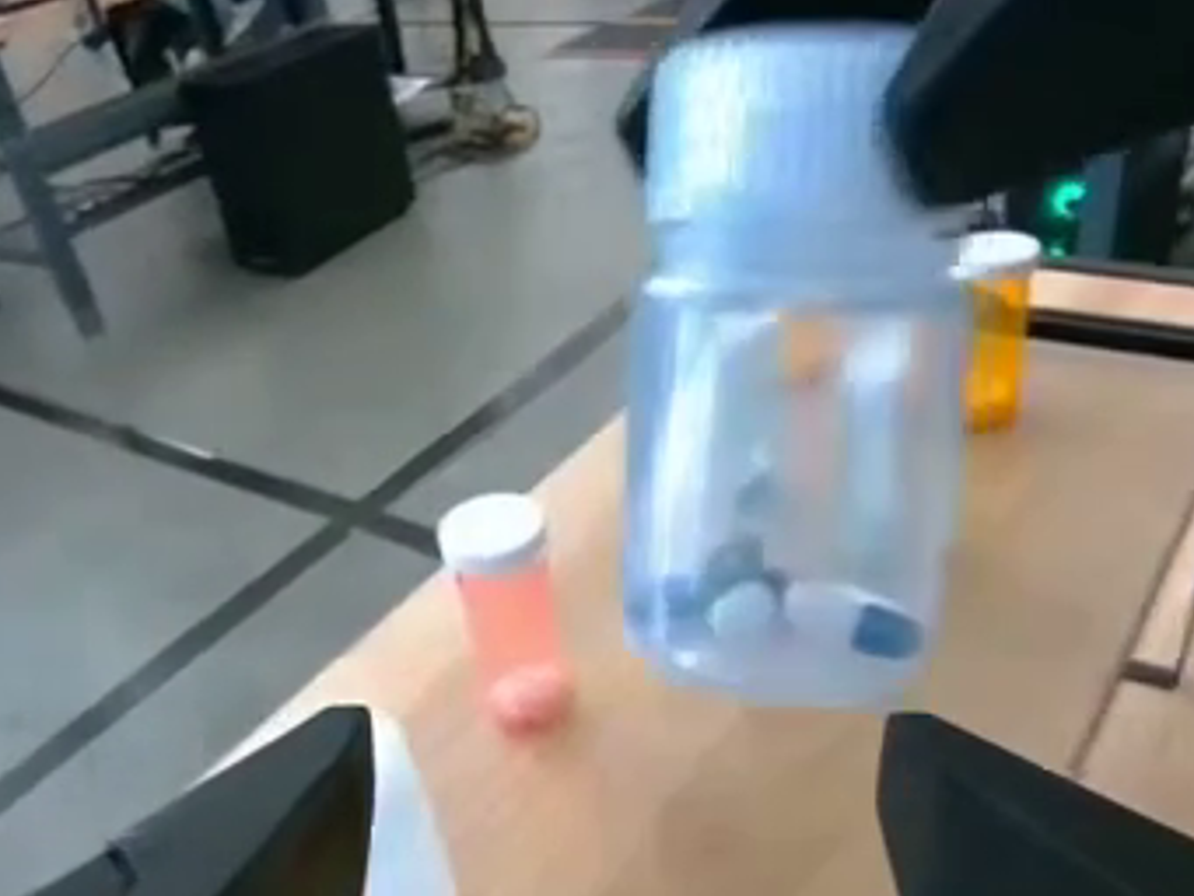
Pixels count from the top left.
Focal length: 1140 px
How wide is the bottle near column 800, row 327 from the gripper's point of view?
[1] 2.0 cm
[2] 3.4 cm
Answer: 2
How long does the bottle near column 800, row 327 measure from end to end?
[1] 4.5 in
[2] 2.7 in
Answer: 2
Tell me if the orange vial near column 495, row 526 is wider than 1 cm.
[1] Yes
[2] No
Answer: 1
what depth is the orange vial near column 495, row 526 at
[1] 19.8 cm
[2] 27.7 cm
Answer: 2
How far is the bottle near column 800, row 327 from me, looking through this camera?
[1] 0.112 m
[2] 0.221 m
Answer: 1
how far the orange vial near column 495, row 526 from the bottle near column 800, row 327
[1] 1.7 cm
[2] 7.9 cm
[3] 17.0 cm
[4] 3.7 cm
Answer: 3
